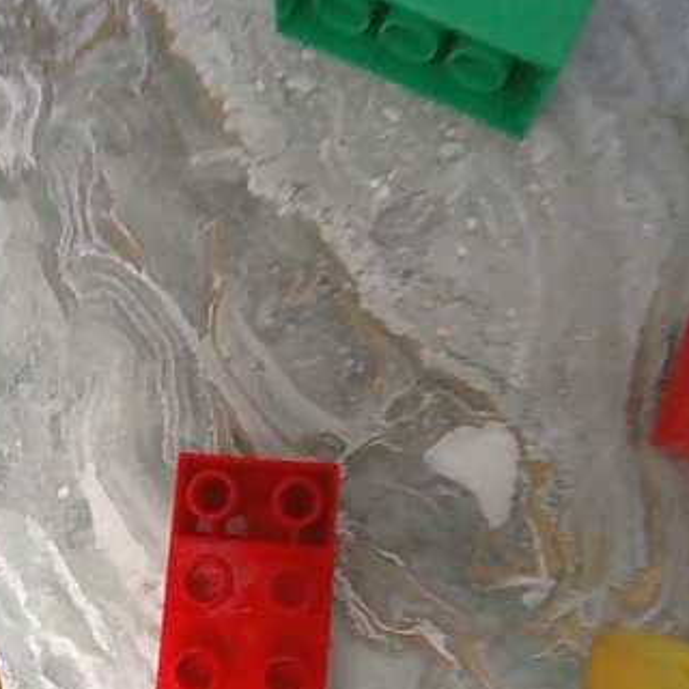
<question>A person stands opposite the camera, facing it. Is 'reach left from the green brick near (429, 7)' the right advice for getting the red brick near (246, 657)?
A. no B. yes</question>
<answer>A. no</answer>
<question>If a visual-servo error is the green brick near (429, 7)'s pixel position minus the red brick near (246, 657)'s, does the x part of that error point left or right?
A. left B. right</question>
<answer>B. right</answer>
